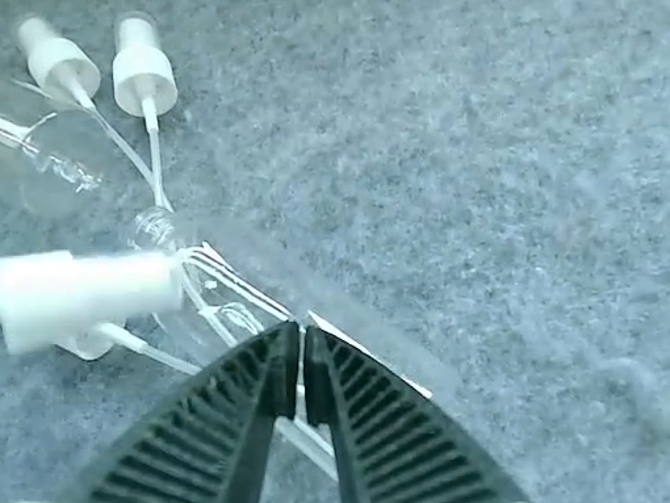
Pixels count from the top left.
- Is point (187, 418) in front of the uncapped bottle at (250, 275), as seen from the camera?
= Yes.
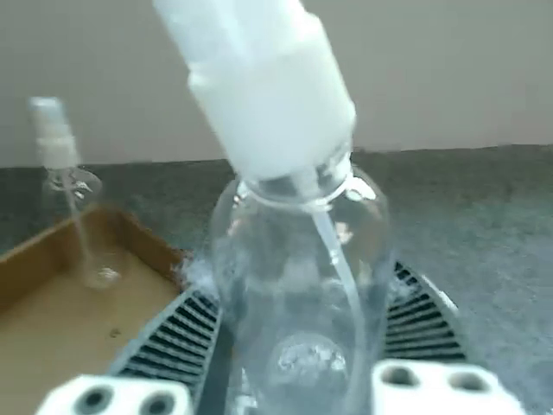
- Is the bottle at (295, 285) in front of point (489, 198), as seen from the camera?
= Yes.
